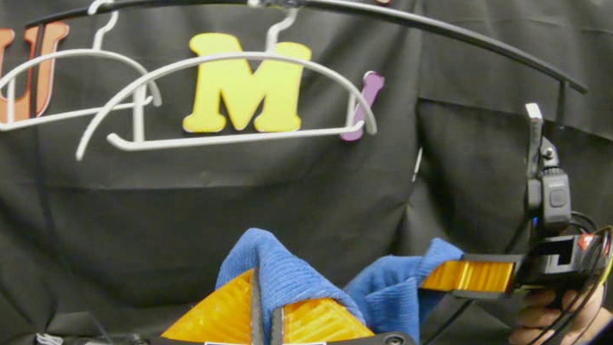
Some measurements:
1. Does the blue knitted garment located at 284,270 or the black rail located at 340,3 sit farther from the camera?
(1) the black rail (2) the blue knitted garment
1
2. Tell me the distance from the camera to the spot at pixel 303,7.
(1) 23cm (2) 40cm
1
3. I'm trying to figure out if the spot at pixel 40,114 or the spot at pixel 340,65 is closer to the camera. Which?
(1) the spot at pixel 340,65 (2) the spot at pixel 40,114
2
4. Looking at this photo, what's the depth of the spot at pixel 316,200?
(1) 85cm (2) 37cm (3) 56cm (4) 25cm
1
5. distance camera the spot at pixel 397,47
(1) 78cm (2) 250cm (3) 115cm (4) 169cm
1
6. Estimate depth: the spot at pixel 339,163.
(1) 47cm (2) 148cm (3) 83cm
3
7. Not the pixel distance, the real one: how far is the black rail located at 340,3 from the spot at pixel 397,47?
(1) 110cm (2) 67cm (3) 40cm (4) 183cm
2
